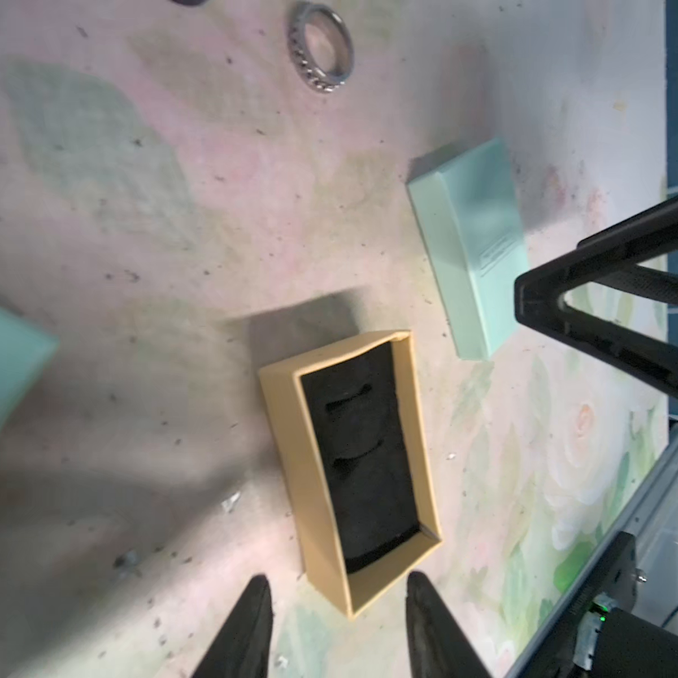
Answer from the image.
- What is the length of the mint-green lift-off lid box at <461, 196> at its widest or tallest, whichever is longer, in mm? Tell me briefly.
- Probably 78 millimetres.
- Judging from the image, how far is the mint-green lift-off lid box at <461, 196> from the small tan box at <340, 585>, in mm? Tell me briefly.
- 138 millimetres or so.
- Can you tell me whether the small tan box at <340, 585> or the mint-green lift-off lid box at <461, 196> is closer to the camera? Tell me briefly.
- Closer: the small tan box
